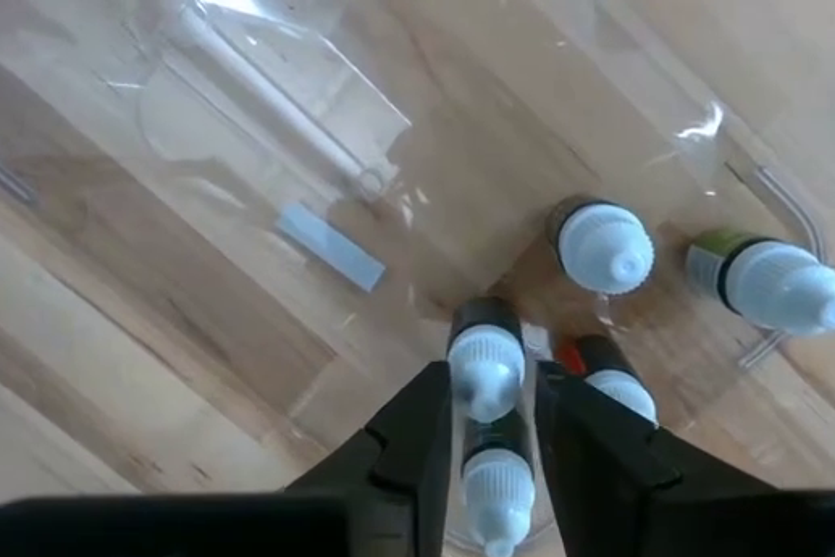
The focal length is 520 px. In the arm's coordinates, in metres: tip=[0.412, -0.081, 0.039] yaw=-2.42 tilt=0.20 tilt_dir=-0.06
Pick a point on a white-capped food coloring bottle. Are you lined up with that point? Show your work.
White-capped food coloring bottle: pixel (485, 368)
Where the gripper would land: (498, 379)
Offset right in the image ≈ -0.002 m
Offset up in the image ≈ 0.006 m
Image right, in the arm's axes = (cos(yaw), sin(yaw)) = (cos(-2.42), sin(-2.42)) = (-0.751, -0.661)
Image up, in the arm's axes = (-sin(yaw), cos(yaw)) = (0.661, -0.751)
Move = offset right × image right + offset up × image up = -0.002 × (-0.751, -0.661) + 0.006 × (0.661, -0.751) = (0.005, -0.003) m
Target = tip + move = (0.412, -0.081) + (0.005, -0.003) = (0.417, -0.084) m
Distance to move = √(0.005² + (-0.003)²) = 0.006 m
Lined up (within 0.02 m)? 0.006 < 0.02, so yes
